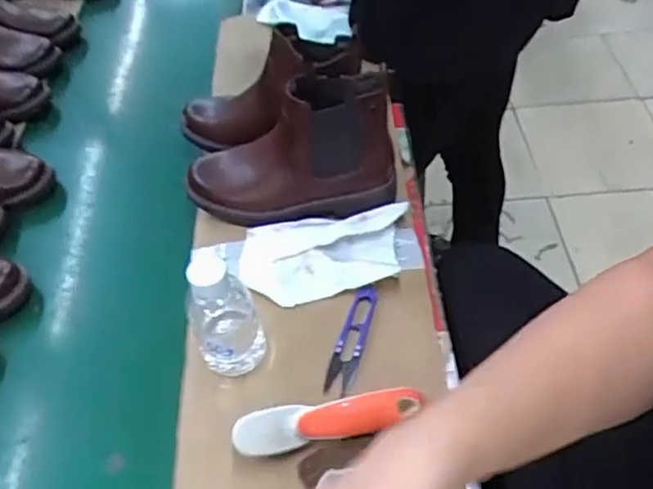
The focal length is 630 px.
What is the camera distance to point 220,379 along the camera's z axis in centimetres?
58.5

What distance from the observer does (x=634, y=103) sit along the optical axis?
1.837m

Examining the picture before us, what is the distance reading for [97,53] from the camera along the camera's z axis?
108.8 centimetres

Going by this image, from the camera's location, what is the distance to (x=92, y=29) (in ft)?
3.501

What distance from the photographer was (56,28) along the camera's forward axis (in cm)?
102.9

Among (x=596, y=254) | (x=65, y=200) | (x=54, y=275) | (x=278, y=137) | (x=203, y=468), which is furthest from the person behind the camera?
(x=596, y=254)

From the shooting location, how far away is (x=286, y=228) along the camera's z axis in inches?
27.09

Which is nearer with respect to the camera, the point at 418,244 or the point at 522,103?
the point at 418,244

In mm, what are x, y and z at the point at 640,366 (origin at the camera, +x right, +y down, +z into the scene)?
(171, 67, 346)

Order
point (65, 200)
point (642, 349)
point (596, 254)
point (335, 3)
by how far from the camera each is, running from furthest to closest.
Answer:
point (596, 254) → point (335, 3) → point (65, 200) → point (642, 349)

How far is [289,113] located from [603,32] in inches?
74.45

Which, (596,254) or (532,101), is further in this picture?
(532,101)

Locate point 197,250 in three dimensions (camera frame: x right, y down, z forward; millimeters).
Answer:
(-141, 7, 691)

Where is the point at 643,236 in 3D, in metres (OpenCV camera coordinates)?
(0.769, -0.019, 1.535)

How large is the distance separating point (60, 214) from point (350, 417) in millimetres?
516

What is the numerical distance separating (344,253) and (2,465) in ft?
1.263

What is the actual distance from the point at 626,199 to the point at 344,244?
1227 millimetres

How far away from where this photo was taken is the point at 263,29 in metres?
0.975

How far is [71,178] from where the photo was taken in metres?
0.870

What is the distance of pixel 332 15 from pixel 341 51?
31.8cm

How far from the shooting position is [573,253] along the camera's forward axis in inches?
59.02

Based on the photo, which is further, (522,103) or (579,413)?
(522,103)

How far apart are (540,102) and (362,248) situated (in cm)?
138.6
